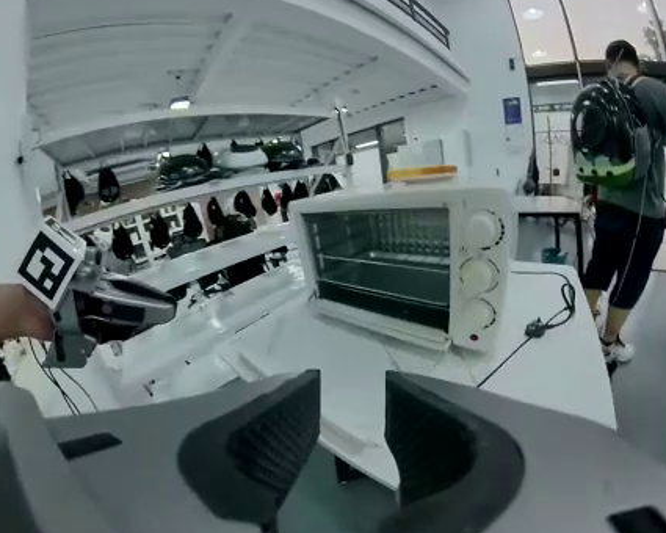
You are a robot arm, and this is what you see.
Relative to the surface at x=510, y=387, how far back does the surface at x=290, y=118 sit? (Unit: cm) It's 126 centimeters deeper.
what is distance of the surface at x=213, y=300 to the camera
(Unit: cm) Roughly 176 centimeters from the viewpoint.
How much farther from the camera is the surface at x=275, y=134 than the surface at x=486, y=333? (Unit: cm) The gap is 161 centimeters.
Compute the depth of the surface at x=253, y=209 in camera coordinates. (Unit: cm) Maybe 193 centimeters.
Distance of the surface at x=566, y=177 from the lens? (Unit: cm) Roughly 259 centimeters.
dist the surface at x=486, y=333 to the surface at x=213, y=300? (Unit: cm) Close to 187 centimeters.
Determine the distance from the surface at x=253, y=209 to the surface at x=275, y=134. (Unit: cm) They're about 70 centimeters apart.
